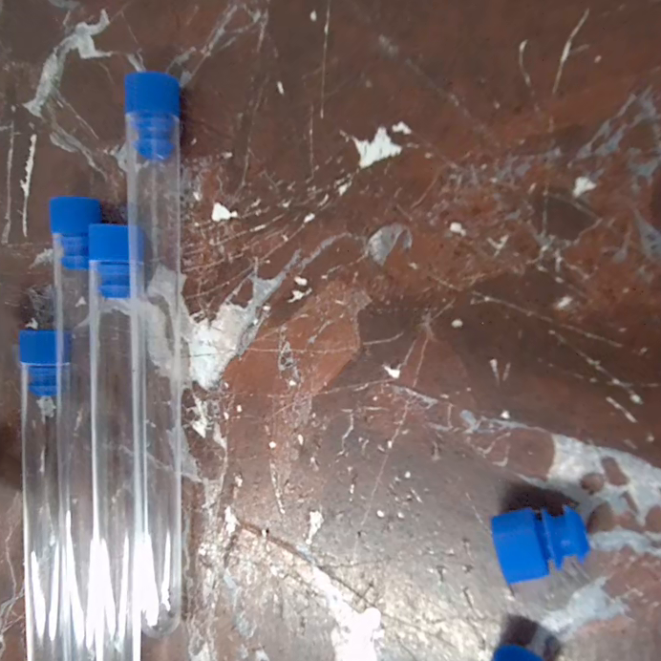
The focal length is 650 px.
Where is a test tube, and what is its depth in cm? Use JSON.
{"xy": [38, 346], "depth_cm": 21.1}
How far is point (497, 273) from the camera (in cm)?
15.9
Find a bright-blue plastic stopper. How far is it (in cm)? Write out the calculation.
Position in the image: (535, 537)
Opposite edges: (496, 551), (586, 531)
Apparent size = √((586 - 496)² + (551 - 531)²) = 92 px
Actual size ≈ 2.1 cm
Distance = focal length · actual size / apparent size = 650 · 2.1 / 92 = 14.8 cm
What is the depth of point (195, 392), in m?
0.202
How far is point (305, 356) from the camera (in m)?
0.184
